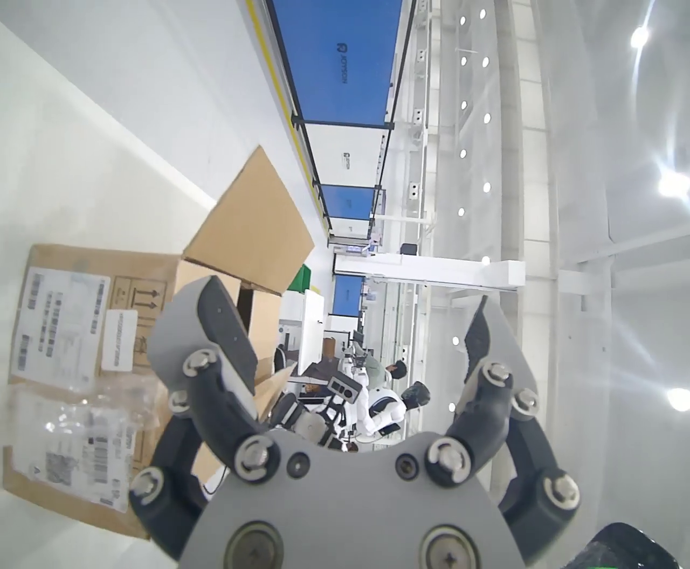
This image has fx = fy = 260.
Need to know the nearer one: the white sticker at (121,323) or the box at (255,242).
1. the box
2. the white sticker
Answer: 2.
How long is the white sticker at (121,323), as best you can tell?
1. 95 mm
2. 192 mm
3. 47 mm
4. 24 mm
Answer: 3.
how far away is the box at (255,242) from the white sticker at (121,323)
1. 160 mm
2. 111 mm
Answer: 1.
